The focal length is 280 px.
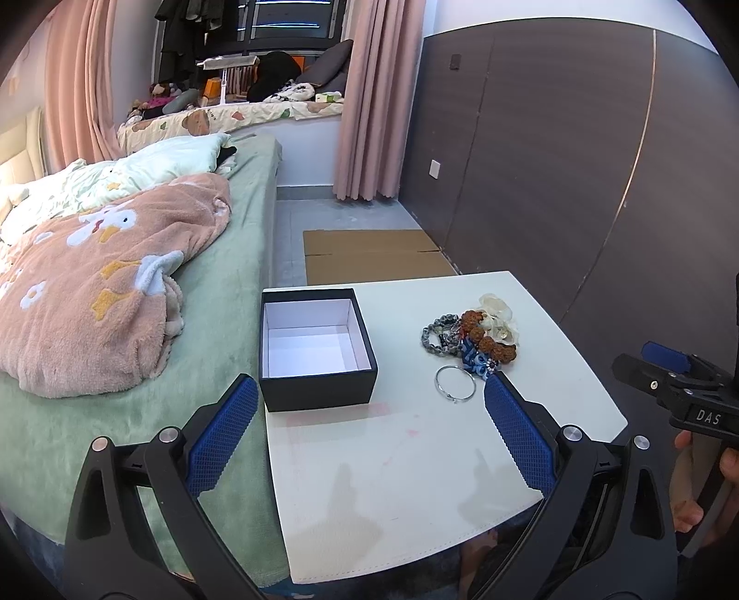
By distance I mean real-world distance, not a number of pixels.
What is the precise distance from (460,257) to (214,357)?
119.3 centimetres

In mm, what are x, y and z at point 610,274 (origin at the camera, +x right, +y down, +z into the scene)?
(645, -60, 558)

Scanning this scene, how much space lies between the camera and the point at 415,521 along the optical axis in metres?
0.188

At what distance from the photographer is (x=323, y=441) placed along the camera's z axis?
0.795ft

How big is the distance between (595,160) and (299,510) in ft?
3.146

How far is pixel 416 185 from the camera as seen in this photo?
1.632 m

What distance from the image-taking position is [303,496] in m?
0.196

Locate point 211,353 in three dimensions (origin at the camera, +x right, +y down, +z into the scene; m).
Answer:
(-0.191, 0.068, 0.300)

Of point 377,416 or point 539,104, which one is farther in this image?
point 539,104

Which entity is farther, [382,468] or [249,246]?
[249,246]

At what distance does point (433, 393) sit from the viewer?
0.300 metres

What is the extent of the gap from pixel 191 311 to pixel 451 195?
4.151ft

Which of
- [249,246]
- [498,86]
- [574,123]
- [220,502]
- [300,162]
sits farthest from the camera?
[300,162]

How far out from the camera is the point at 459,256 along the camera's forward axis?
128.7cm

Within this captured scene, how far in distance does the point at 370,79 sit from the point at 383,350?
156.9cm

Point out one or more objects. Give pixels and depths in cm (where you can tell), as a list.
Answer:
- white table [407,462]: 23.5 cm
- dark panelled wall [578,185]: 62.3 cm
- pink blanket [93,286]
- brown bead bracelet [487,339]
- open black box [317,349]: 32.7 cm
- bed [194,286]: 38.3 cm

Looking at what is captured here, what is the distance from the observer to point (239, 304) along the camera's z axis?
37.3cm

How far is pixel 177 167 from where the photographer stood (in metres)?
0.618
